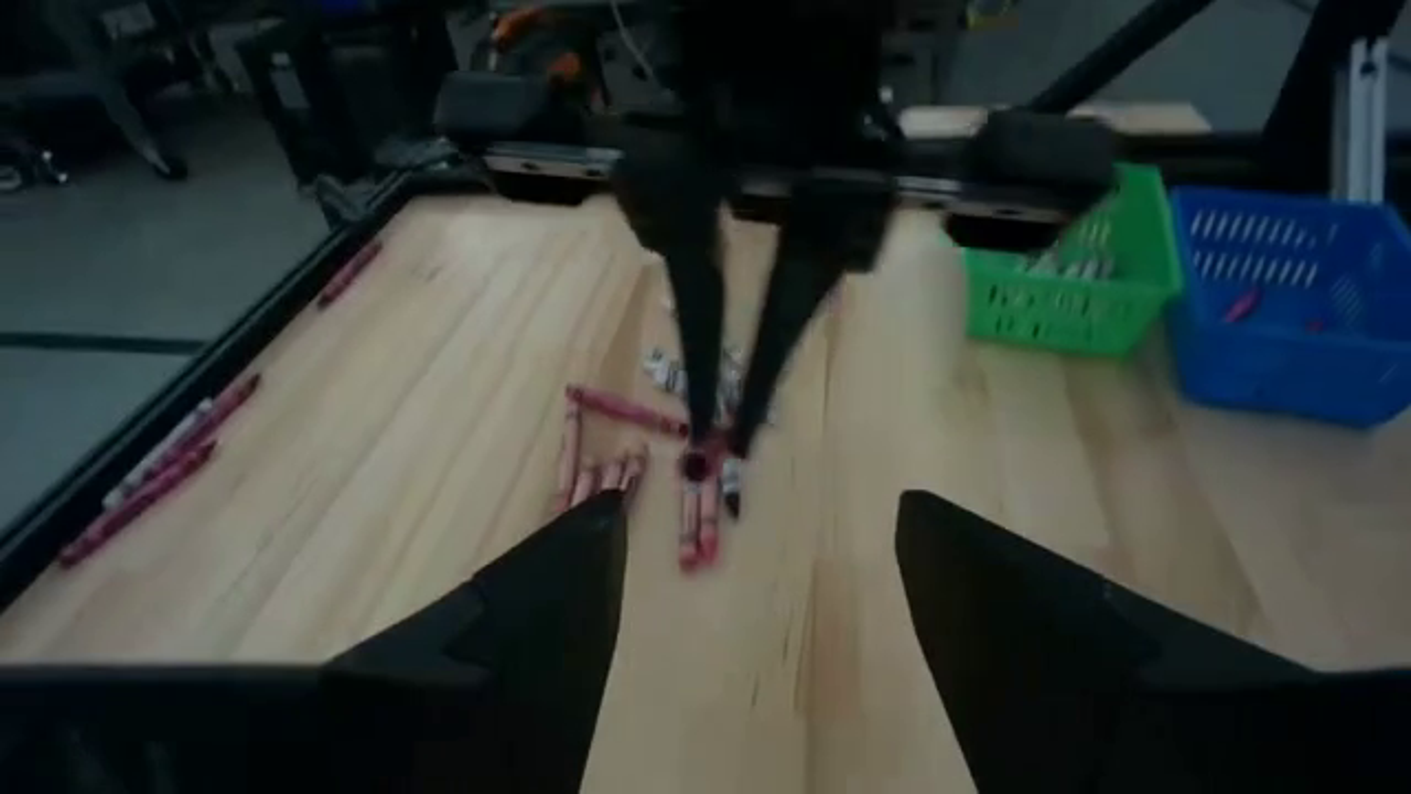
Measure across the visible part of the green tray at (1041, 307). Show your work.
Physical size ≈ 11.5 cm
Edge pixels: (967, 269), (1176, 255)
Size in the image = sqrt((1176 - 967)^2 + (269 - 255)^2) = 209 px
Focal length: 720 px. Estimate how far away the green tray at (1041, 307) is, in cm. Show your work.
Distance = focal length * physical size / size in the image = 720 * 11.5 / 209 = 39.6 cm
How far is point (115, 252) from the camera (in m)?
2.498
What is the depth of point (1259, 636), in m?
0.284
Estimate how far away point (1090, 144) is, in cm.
17.5
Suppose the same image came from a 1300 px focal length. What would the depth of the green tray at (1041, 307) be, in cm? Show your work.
Distance = focal length * physical size / size in the image = 1300 * 11.5 / 209 = 71.5 cm
